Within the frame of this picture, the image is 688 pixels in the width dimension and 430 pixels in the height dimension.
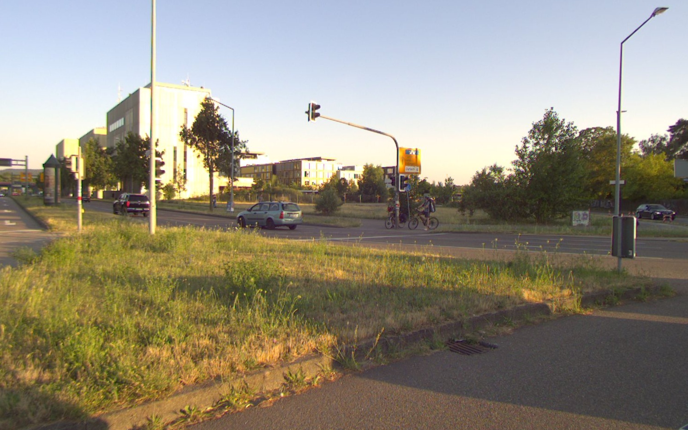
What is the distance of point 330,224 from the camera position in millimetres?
29076

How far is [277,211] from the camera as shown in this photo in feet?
77.3

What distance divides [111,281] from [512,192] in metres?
28.9

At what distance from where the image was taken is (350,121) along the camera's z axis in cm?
2417

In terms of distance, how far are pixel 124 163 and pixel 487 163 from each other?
54419mm

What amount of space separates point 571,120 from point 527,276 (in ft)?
88.7

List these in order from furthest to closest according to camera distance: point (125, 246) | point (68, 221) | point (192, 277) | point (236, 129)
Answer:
point (236, 129) > point (68, 221) > point (125, 246) > point (192, 277)

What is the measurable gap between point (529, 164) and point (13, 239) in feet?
96.6

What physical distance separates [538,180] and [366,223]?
1265 centimetres

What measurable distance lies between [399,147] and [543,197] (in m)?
12.1

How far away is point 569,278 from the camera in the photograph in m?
7.79

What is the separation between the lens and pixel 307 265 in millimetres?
8802

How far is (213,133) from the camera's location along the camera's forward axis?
4359cm

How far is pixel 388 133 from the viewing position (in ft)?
85.9

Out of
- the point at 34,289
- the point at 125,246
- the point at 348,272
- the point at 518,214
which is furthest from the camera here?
the point at 518,214

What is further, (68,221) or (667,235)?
(68,221)

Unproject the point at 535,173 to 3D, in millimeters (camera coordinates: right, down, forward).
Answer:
(13202, -2763, 32126)

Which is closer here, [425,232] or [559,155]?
[425,232]

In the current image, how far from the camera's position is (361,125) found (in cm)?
2477

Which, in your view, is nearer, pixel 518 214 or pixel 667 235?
pixel 667 235

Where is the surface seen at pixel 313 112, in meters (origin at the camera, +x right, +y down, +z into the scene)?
(-1.48, -4.75, 21.88)

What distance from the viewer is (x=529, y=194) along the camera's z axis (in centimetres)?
3216

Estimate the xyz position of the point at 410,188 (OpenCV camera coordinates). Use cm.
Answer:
(473, -182, 3272)
